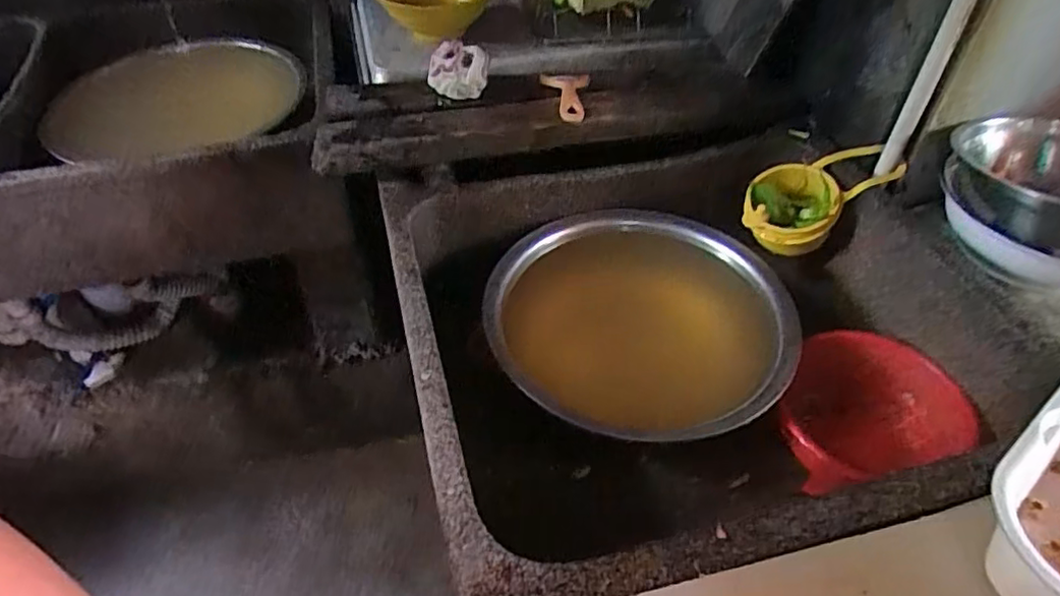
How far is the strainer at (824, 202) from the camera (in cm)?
78.9
